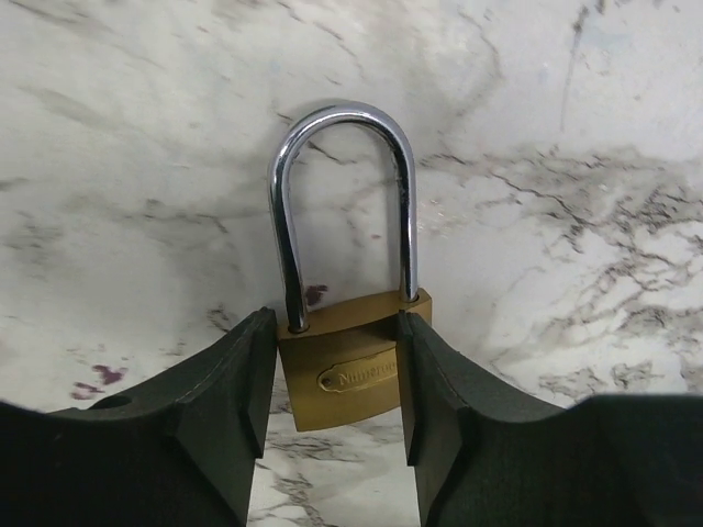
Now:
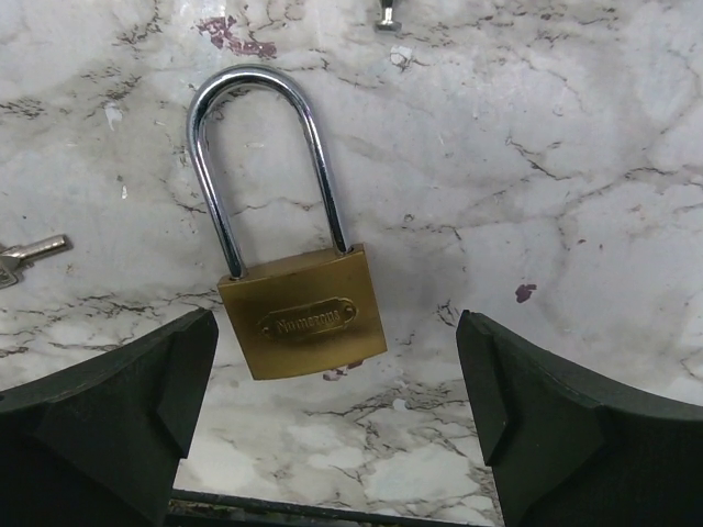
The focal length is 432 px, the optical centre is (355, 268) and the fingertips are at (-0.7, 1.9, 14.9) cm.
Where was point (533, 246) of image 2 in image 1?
[319, 241]
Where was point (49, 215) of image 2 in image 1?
out of view
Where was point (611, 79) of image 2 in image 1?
[396, 43]
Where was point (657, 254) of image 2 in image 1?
[462, 253]
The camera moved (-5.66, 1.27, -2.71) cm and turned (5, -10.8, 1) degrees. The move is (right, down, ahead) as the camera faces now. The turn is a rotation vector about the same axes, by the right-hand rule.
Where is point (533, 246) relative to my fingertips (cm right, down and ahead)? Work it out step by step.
In image 1: (319, 241)
Lens distortion: small
Without the rotation = (319, 241) rotated by (-5, 10.8, -1) degrees = (401, 279)
Disparity in x = 401 - 533 = -132 px
Pixels from centre = 401 - 355 = 46 px
Depth = (focal length · move right - pixels from centre · move ahead) / disparity = (432 · (-5.66) - 46 · (-2.71)) / (-132) = (-2445.12 - (-124.66)) / (-132) = -2320.46 / (-132) = 17.6 cm
Right of the camera = (x - centre x) · depth / focal length = (533 - 355) · 17.6 / 432 = 7.3 cm
Down from the camera = (y - centre y) · depth / focal length = (246 - 268) · 17.6 / 432 = -0.9 cm
From the fingertips = (right, down, depth) - fingertips = (7.3, -0.9, 17.6) - (-0.7, 1.9, 14.9) = (8.0, -2.8, 2.7) cm
Is that point where the fingertips would close? no
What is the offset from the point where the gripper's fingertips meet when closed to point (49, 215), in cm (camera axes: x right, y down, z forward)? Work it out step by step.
In image 1: out of view, so can't triangulate
Depth by eye ≈ 16.0 cm
Right of the camera ≈ -11.5 cm
Down from the camera ≈ -2.0 cm
From the fingertips = (right, down, depth) - fingertips = (-11.5, -2.0, 16.0) - (-0.7, 1.9, 14.9) = (-10.8, -3.9, 1.1) cm
Is that point where the fingertips would close? no
